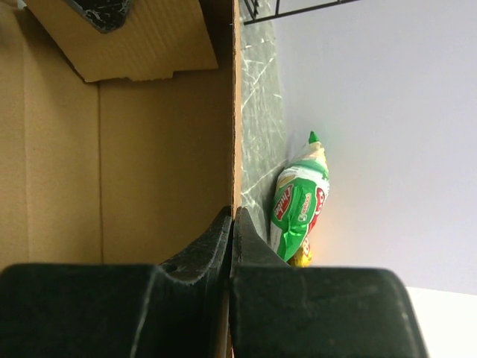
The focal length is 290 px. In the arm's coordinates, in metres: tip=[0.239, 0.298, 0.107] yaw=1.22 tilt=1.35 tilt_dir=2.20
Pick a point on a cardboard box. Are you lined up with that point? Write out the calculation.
Cardboard box: pixel (120, 169)
Spot straight below the gripper: (106, 210)
Gap right in the image: about 0.004 m
Gap up in the image: about 0.026 m
Image right, in the arm's axes = (cos(yaw), sin(yaw)) = (cos(1.22), sin(1.22)) = (0.344, 0.939)
Image up, in the arm's axes = (-sin(yaw), cos(yaw)) = (-0.939, 0.344)
Move = gap right * image right + gap up * image up = 0.004 * (0.344, 0.939) + 0.026 * (-0.939, 0.344) = (-0.023, 0.013) m
Target = tip + move = (0.239, 0.298) + (-0.023, 0.013) = (0.216, 0.311) m
Distance to move = sqrt((-0.023)^2 + 0.013^2) = 0.026 m
Lined up (within 0.02 m)? 0.026 >= 0.02, so no
